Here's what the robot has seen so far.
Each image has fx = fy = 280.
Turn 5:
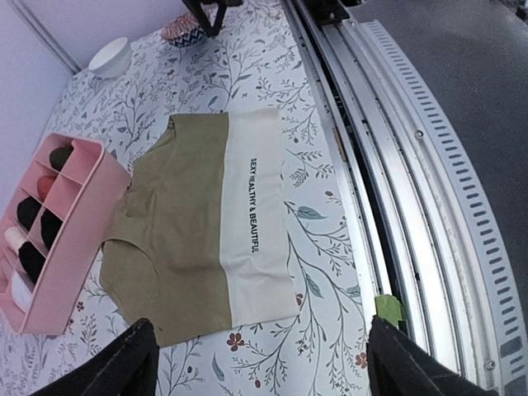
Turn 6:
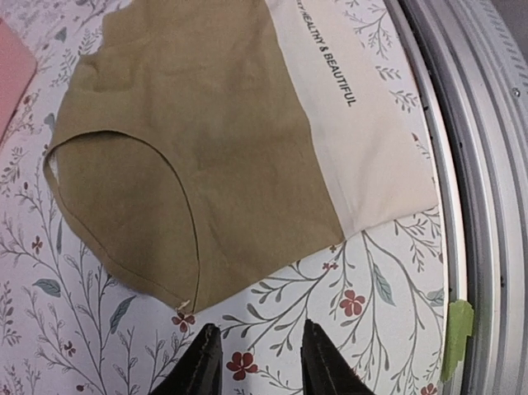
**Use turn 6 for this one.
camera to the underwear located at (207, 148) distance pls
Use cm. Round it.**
18 cm

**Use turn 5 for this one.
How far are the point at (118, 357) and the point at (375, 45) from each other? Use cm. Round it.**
50 cm

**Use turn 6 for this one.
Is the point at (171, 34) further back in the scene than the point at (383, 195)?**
Yes

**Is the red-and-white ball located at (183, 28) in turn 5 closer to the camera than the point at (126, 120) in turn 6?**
No

